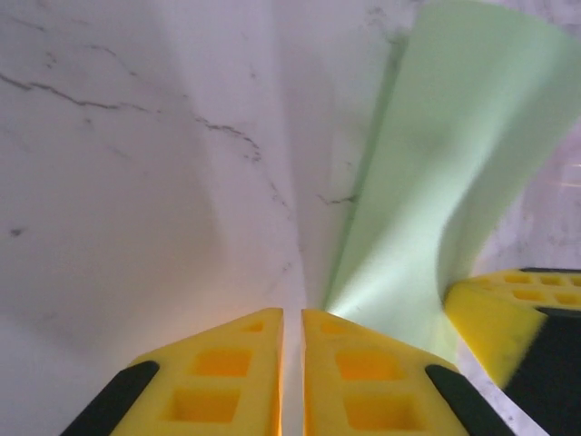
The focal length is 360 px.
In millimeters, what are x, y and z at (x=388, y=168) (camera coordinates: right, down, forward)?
(33, -16, 119)

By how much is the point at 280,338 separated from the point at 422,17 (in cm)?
10.9

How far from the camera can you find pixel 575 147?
23.6 centimetres

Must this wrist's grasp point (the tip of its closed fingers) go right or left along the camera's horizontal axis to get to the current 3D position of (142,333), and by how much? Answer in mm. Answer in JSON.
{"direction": "left", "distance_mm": 33}

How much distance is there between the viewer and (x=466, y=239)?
0.160m

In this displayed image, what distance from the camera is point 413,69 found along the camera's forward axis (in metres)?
0.117

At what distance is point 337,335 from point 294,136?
0.050 m

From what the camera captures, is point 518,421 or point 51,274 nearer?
point 51,274

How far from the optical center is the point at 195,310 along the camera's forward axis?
84 millimetres

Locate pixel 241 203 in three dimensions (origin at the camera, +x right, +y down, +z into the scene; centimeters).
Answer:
(-1.2, -0.3, 8.7)

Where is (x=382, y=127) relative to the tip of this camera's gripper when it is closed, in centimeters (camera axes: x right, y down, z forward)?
(2.9, -5.8, 1.8)

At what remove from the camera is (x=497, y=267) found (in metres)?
0.189

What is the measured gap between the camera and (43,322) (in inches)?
2.57

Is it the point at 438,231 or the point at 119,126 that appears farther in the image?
the point at 438,231

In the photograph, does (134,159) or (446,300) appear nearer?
(134,159)

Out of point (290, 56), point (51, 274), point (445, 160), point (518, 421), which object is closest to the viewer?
point (51, 274)

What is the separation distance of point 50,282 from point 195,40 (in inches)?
2.18

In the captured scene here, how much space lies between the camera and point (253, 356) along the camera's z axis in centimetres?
6.6

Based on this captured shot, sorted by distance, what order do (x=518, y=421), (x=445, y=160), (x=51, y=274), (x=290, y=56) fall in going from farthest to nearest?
(x=518, y=421) > (x=445, y=160) > (x=290, y=56) > (x=51, y=274)

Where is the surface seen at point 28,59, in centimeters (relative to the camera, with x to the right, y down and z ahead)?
(-4.3, -2.6, 5.8)

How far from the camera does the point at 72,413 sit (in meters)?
0.071

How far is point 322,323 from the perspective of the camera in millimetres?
80

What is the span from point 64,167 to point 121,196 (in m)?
0.011

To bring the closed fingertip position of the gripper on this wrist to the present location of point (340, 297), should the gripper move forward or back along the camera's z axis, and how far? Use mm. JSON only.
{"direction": "forward", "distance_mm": 18}

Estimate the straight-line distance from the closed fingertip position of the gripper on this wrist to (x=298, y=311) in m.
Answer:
0.010

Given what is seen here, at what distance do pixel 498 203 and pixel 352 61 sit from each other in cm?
12.3

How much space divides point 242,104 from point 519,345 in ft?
0.419
